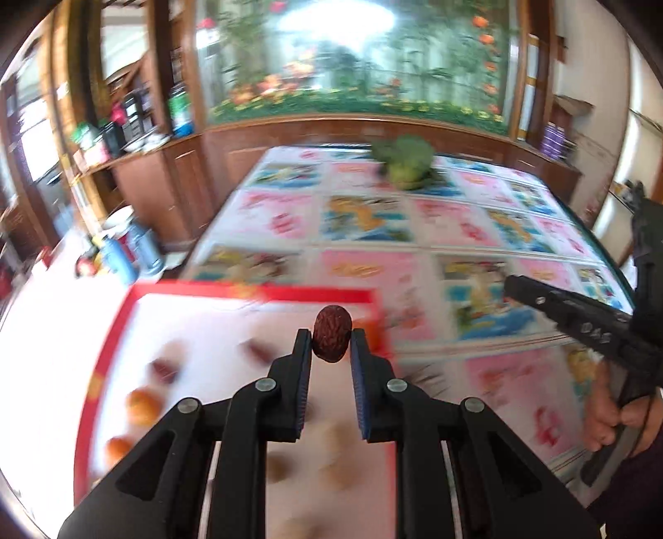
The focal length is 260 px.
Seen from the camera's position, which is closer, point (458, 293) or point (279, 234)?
point (458, 293)

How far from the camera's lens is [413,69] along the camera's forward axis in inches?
37.71

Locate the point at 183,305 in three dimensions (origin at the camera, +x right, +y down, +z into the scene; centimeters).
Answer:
(-15.5, 3.5, 24.0)

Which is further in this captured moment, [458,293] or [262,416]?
[458,293]

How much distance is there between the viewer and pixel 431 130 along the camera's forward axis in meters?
1.10

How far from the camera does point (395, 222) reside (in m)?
0.37

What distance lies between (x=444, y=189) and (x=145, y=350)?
0.55m

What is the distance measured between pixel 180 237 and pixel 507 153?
2.09m

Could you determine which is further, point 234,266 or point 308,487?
point 234,266

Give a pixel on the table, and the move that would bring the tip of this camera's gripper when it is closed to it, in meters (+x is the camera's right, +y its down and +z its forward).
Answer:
[477, 216], offset (0.263, -0.136, 0.258)

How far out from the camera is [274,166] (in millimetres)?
519

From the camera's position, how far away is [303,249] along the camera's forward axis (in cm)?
32.5

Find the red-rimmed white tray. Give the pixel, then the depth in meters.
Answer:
(249, 292), 0.234 meters

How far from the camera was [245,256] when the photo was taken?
1.022 ft

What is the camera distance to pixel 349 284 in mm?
283

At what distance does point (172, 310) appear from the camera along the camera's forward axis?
0.766 ft

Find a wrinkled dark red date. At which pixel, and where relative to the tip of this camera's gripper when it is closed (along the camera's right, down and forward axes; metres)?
(332,334), offset (0.002, -0.006, -0.011)

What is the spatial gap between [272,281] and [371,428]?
23.9cm

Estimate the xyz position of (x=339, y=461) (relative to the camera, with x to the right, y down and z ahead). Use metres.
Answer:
(0.008, 0.132, 0.144)

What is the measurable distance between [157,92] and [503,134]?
1.99m
